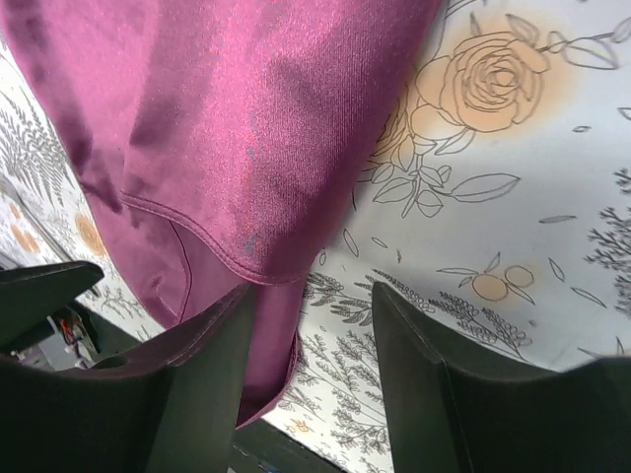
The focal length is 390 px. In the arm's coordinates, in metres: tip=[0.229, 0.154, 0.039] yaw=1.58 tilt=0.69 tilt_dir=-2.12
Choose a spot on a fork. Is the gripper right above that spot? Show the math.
Fork: pixel (7, 187)
Spot straight below the gripper: (346, 261)
Offset right in the image ≈ -0.406 m
Offset up in the image ≈ -0.061 m (measured in the arm's xy plane; from this camera angle, the point appears above the landing spot)
Image right, in the arm's axes = (cos(yaw), sin(yaw)) = (cos(1.58), sin(1.58)) = (-0.009, 1.000)
Image up, in the arm's axes = (-sin(yaw), cos(yaw)) = (-1.000, -0.009)
Move = offset right * image right + offset up * image up = -0.406 * (-0.009, 1.000) + (-0.061) * (-1.000, -0.009) = (0.065, -0.405) m
New position = tip + move = (0.229, 0.154) + (0.065, -0.405) = (0.294, -0.251) m
Length of the move = sqrt(0.065^2 + (-0.405)^2) = 0.410 m
Lined up (within 0.02 m)? 0.410 >= 0.02, so no
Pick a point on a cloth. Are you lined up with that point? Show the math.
Cloth: pixel (218, 123)
Spot straight below the gripper: (346, 261)
Offset right in the image ≈ -0.055 m
Offset up in the image ≈ 0.054 m
Image right, in the arm's axes = (cos(yaw), sin(yaw)) = (cos(1.58), sin(1.58)) = (-0.009, 1.000)
Image up, in the arm's axes = (-sin(yaw), cos(yaw)) = (-1.000, -0.009)
Move = offset right * image right + offset up * image up = -0.055 * (-0.009, 1.000) + 0.054 * (-1.000, -0.009) = (-0.054, -0.055) m
New position = tip + move = (0.229, 0.154) + (-0.054, -0.055) = (0.175, 0.099) m
Length of the move = sqrt((-0.054)^2 + (-0.055)^2) = 0.077 m
Lined up (within 0.02 m)? 0.077 >= 0.02, so no
